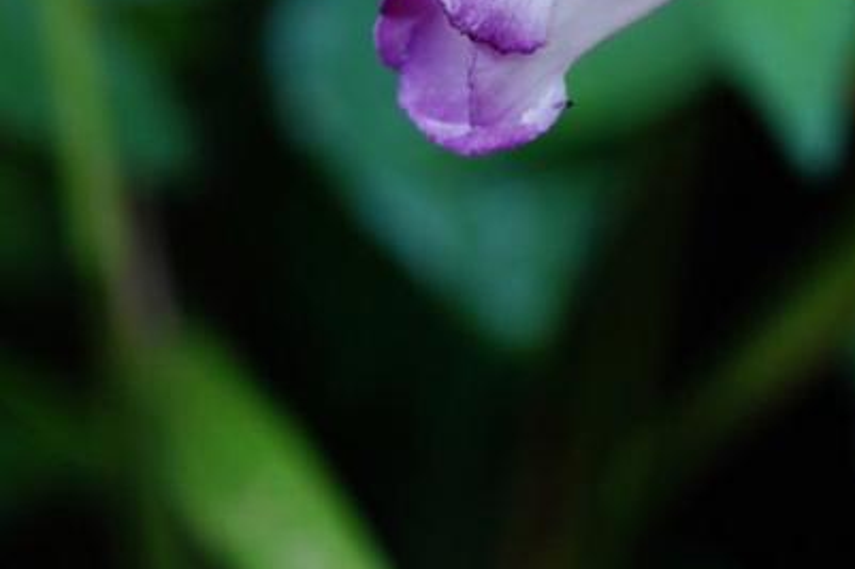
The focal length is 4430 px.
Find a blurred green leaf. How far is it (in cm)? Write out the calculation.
Pixel: (414, 182)
Edge pixels: (278, 7), (563, 310)
Span in pixels = √((563 − 278)² + (310 − 7)²) = 416 px
True span ≈ 3.1 cm
Distance from the camera = focal length × true span / span in pixels = 4430 × 3.1 / 416 = 33.0 cm
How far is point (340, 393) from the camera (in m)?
0.372
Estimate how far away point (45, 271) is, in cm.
36.6
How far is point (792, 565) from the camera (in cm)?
35.8
